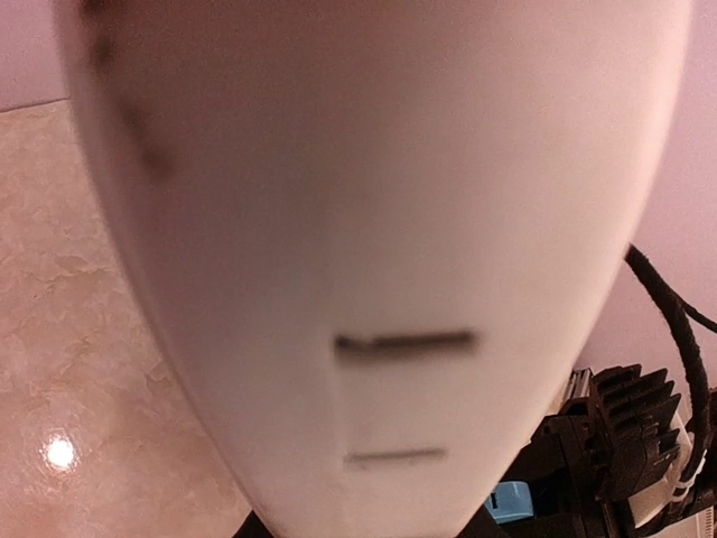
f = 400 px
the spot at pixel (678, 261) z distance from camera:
58.1 centimetres
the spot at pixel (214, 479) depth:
26.1 centimetres
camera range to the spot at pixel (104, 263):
28.7 centimetres
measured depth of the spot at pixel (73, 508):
18.5 centimetres
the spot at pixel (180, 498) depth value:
23.8 centimetres
